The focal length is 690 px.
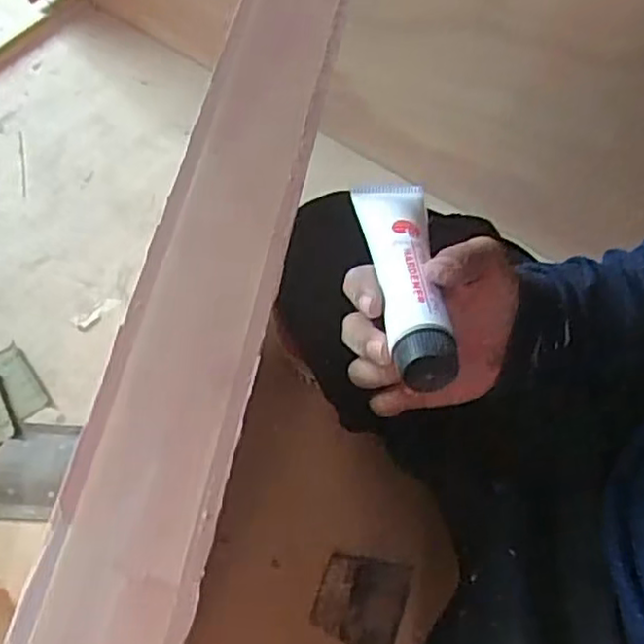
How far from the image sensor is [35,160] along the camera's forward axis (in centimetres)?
115.1

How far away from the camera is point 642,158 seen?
0.912 m

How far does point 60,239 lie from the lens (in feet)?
3.529

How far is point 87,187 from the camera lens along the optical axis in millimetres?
1119

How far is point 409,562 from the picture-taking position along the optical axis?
2.640ft

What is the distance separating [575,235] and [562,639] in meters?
0.698

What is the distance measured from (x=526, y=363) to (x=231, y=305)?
0.631 ft

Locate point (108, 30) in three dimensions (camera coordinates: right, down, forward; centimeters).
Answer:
(-36.5, -50.0, 124.9)

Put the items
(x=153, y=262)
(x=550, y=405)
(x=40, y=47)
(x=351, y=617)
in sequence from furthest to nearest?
(x=40, y=47) > (x=351, y=617) > (x=550, y=405) > (x=153, y=262)

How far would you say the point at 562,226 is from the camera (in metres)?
0.979

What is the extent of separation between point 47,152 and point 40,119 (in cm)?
6.6

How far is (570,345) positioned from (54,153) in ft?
3.170

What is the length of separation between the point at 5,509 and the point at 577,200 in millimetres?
843

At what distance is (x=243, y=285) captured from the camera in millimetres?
407

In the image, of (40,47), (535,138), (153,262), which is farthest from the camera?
(40,47)

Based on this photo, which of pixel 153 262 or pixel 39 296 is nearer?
pixel 153 262

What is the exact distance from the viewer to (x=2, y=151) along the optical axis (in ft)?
3.795

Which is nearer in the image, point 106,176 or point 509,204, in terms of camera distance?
point 509,204

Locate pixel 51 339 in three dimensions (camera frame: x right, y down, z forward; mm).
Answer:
(-369, 25, 973)

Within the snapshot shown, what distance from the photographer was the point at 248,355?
1.272ft

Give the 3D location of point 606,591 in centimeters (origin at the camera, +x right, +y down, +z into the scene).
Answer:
(17.8, 16.9, 41.1)

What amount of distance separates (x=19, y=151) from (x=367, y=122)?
0.568m

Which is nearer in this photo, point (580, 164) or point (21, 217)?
point (580, 164)
